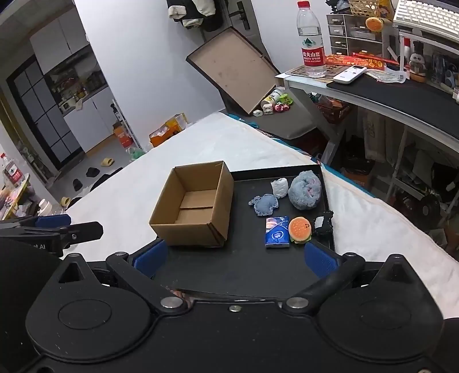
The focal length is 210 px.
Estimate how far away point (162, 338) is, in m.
0.04
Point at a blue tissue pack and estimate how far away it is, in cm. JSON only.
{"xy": [277, 231], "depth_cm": 44.4}
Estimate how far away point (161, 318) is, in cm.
4.9
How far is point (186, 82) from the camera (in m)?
1.69
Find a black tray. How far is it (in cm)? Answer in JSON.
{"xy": [247, 264], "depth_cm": 43.2}
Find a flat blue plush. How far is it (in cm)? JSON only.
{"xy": [264, 204], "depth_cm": 51.7}
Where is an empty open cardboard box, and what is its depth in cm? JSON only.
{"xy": [195, 208], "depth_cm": 57.4}
